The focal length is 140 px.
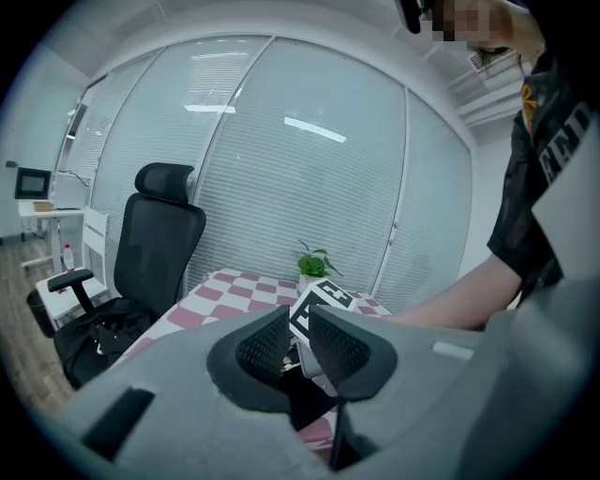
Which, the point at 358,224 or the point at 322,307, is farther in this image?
the point at 358,224

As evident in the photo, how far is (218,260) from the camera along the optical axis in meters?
0.667

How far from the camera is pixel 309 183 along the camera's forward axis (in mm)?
679

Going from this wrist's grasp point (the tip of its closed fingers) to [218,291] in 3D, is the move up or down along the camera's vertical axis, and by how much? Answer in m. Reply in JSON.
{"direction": "down", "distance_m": 0.132}

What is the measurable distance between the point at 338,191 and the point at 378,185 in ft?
0.836

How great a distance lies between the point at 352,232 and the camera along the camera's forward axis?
73.6 centimetres

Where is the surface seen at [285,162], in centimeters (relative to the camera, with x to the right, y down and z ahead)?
(-7.2, -37.5, 65.2)

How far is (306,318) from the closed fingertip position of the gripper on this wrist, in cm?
7.0

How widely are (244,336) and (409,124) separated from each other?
135.9 centimetres

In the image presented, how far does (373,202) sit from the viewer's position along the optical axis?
2.396ft

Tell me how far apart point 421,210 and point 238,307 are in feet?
3.806

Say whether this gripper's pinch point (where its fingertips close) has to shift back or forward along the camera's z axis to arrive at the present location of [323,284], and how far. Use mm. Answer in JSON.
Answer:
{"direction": "forward", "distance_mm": 85}

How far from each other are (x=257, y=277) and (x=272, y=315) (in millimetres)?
587

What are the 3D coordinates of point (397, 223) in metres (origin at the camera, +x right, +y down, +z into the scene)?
(0.590, -0.087, 0.751)

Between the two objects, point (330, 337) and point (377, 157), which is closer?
point (330, 337)

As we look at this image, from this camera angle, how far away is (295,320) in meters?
0.165

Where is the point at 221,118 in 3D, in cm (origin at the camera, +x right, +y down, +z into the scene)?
(-41.7, -63.8, 56.2)

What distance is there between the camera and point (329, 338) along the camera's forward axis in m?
0.082

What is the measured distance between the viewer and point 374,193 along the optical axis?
2.381 ft

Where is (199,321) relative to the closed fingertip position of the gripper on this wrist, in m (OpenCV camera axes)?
(-0.259, 0.154, 0.169)

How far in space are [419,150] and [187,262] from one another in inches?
59.90

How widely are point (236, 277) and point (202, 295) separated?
0.645 feet

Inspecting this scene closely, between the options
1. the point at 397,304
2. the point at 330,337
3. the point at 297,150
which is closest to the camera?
the point at 330,337

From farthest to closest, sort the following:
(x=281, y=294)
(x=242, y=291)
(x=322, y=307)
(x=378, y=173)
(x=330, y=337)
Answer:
(x=378, y=173) > (x=281, y=294) > (x=242, y=291) > (x=322, y=307) > (x=330, y=337)

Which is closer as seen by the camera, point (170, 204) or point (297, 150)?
point (170, 204)

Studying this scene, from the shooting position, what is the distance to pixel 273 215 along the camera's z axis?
67.6 cm

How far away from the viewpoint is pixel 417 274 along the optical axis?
2.749 feet
